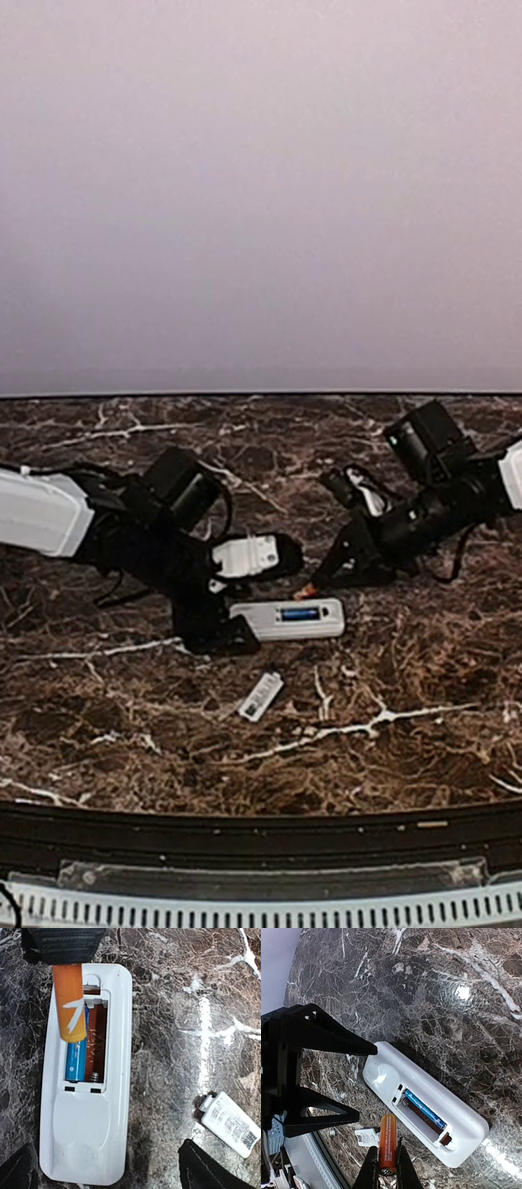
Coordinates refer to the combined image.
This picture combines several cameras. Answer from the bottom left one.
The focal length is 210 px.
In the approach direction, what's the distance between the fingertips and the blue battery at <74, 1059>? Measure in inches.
1.4 inches

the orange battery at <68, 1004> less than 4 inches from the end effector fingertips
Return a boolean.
true

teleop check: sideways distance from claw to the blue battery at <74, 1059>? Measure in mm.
left: 18 millimetres

